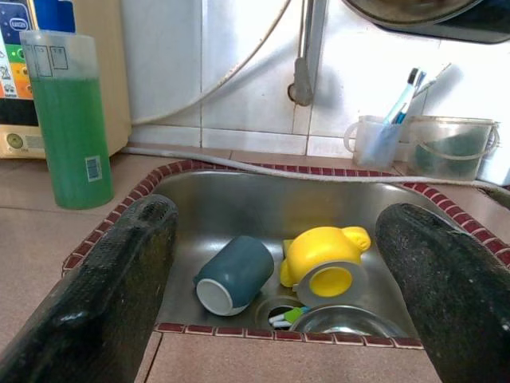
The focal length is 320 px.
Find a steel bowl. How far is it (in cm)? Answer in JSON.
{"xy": [343, 321], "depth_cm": 39.1}
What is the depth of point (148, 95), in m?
0.543
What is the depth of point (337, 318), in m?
0.395
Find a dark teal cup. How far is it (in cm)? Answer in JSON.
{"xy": [235, 274], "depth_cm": 40.6}
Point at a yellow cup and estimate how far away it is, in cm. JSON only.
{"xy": [322, 259], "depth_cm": 42.3}
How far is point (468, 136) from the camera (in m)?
0.450
